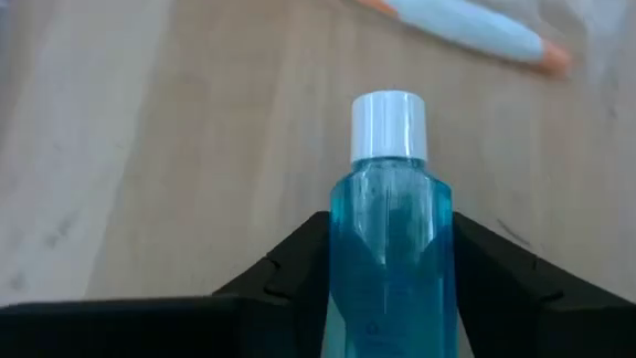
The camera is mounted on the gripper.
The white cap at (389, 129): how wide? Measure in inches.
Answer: 0.8 inches.
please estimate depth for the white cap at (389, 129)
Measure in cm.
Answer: 9.6 centimetres.
